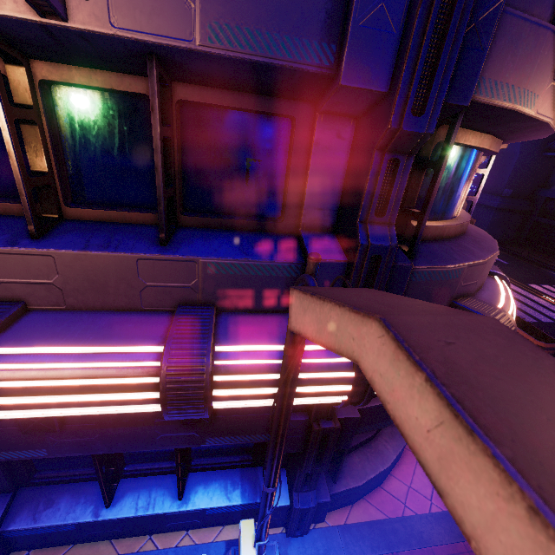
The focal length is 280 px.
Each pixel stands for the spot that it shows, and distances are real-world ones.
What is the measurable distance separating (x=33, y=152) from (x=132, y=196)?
879 mm

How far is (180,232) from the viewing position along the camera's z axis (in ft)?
10.1

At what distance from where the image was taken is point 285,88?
2.57m

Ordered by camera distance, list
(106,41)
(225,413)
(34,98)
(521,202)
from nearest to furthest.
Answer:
(106,41), (34,98), (225,413), (521,202)

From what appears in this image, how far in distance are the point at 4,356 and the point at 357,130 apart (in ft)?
12.3

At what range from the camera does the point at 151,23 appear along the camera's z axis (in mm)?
2000

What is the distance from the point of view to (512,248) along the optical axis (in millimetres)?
27312

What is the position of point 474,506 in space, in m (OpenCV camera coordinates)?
(0.27, 0.31, 0.38)

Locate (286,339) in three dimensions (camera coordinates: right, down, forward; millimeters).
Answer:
(70, 475, 2125)

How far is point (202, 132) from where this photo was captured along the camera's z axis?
2.96 meters

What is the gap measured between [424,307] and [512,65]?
10.3 feet

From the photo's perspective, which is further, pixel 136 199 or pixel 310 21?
pixel 136 199

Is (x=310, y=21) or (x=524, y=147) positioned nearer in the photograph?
(x=310, y=21)

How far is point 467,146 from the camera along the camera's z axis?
145 inches

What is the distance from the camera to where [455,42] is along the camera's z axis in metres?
2.07

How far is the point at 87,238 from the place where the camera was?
2.78m

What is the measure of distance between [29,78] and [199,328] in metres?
2.63

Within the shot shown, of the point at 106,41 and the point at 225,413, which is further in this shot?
the point at 225,413

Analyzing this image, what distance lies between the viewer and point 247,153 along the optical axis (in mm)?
3111

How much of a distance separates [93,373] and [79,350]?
0.79ft

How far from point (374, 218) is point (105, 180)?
288cm

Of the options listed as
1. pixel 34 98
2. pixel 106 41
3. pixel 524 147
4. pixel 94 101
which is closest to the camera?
pixel 106 41

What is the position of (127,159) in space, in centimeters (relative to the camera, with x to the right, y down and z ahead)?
(-161, -126, 296)
